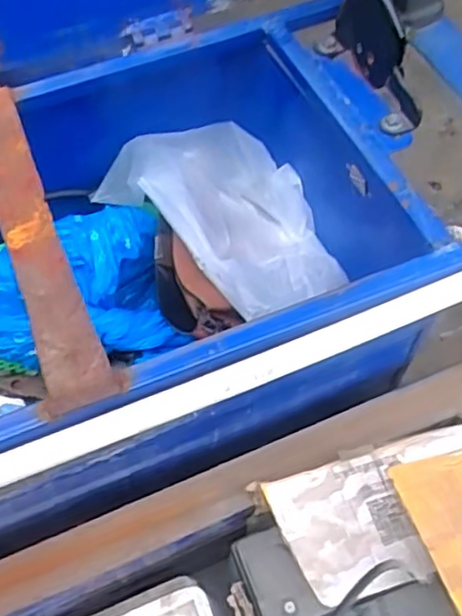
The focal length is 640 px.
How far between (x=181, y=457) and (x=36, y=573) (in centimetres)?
14.5

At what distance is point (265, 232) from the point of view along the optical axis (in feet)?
2.420

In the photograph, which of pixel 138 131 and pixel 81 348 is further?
pixel 138 131

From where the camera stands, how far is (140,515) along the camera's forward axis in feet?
1.713

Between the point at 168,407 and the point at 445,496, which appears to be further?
the point at 445,496

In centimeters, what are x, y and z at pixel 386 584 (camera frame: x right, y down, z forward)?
(11.2, 20.0, 48.7)

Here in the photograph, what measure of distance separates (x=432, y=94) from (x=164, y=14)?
106.6 centimetres

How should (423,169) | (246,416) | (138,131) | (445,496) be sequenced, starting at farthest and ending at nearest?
(423,169)
(138,131)
(246,416)
(445,496)

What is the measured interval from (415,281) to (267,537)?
0.235 metres

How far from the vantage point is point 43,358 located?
43.8 cm

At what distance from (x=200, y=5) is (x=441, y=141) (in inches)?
41.52

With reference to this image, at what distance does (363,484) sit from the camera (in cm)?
52.3

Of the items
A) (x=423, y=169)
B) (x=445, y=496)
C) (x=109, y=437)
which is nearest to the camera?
(x=109, y=437)

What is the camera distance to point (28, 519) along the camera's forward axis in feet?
1.741

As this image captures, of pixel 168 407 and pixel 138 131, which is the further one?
pixel 138 131

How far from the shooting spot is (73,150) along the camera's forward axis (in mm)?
672

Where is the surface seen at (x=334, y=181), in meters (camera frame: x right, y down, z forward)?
(0.124, -0.152, 0.776)

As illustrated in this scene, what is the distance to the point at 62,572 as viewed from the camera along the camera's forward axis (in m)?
0.502

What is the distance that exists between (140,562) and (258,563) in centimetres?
9.5

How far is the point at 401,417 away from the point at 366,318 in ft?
0.475

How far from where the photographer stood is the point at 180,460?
56.3 centimetres

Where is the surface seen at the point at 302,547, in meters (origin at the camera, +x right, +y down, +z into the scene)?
(0.053, 0.179, 0.500)

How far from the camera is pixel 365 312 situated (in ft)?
1.546
